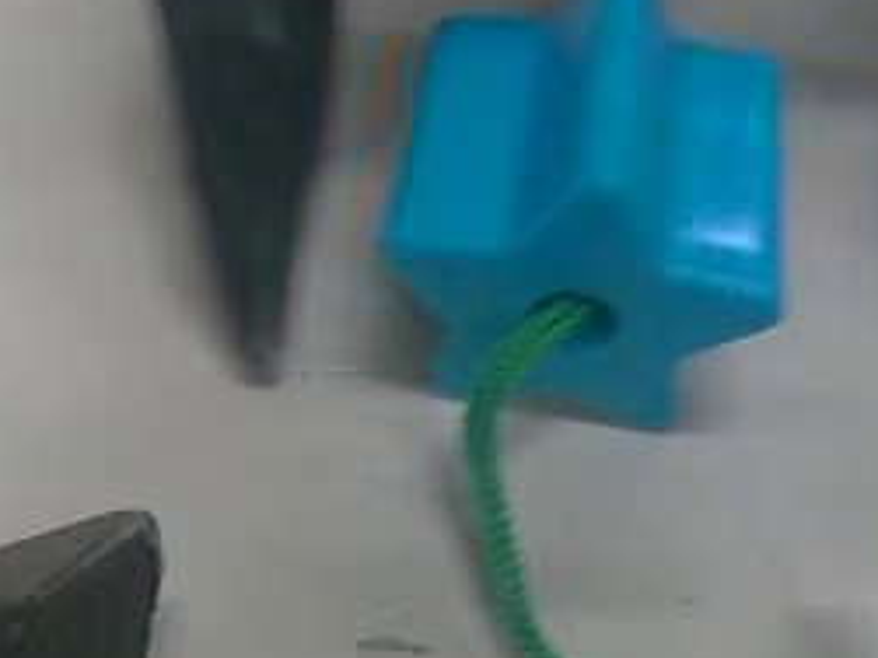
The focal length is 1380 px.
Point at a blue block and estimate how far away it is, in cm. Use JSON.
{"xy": [596, 155], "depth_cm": 9.9}
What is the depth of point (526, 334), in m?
0.114
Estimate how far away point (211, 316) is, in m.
0.127
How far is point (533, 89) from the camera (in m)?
0.112
